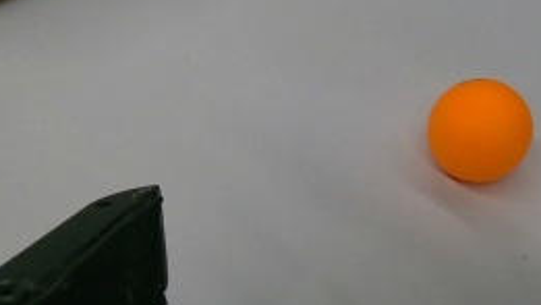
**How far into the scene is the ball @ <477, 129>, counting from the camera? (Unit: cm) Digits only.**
16.5

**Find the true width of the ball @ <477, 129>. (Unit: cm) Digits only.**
3.9

